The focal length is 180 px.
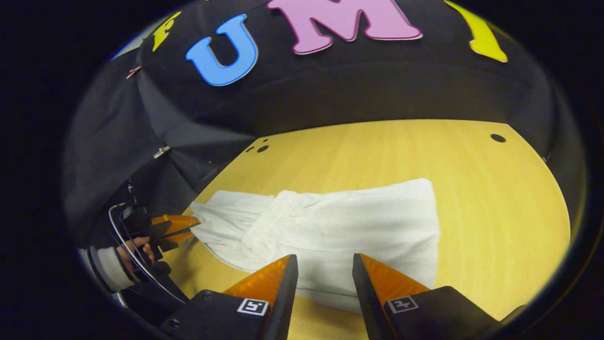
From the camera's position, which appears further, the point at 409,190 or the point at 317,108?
the point at 317,108

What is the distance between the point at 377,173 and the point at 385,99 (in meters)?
0.33

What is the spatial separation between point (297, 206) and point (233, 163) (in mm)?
579

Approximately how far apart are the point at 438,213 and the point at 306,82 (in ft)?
1.91

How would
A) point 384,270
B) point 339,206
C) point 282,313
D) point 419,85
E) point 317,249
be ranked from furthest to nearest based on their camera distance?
point 419,85 → point 339,206 → point 317,249 → point 384,270 → point 282,313

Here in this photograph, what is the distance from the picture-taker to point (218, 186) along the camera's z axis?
63.7cm

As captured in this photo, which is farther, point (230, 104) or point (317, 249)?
point (230, 104)

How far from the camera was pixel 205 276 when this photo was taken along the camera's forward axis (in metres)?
0.26

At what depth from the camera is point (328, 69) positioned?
1.568 ft

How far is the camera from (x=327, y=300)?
0.524 feet

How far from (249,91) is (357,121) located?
456mm

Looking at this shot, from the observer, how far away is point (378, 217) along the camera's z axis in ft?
0.78

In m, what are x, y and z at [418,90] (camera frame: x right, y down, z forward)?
(0.357, -0.300, 0.416)

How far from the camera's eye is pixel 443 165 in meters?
0.30

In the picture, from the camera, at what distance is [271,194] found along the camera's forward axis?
0.45 metres

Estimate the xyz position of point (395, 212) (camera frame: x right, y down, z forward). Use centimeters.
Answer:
(14.0, 7.1, 23.0)

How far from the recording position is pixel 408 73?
38.3 cm

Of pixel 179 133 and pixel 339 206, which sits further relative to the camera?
pixel 179 133

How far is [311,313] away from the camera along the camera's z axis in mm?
155

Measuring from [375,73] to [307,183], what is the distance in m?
0.43

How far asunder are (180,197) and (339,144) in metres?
0.78

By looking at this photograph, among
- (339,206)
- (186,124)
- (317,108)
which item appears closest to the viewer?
(339,206)

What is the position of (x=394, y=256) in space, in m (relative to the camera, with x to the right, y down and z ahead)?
(0.114, 0.122, 0.173)
